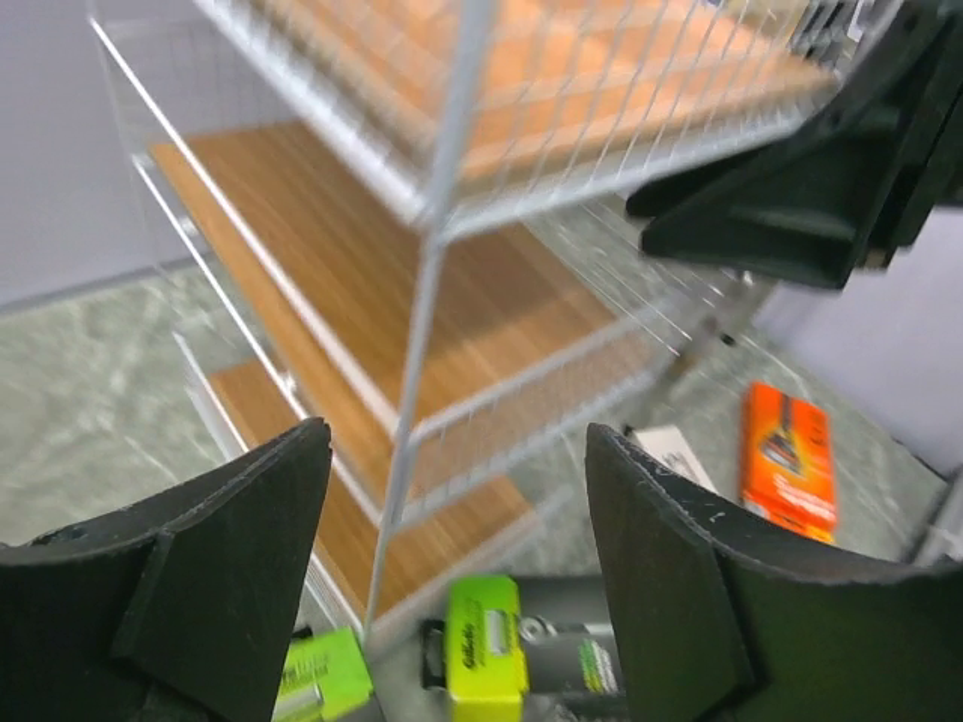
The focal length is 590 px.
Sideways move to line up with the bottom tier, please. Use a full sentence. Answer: In the left-right direction, the bottom tier is displaced from the claw by 39 mm left.
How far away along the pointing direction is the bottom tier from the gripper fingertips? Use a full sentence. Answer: The approach-axis offset between the TCP and the bottom tier is 111 mm.
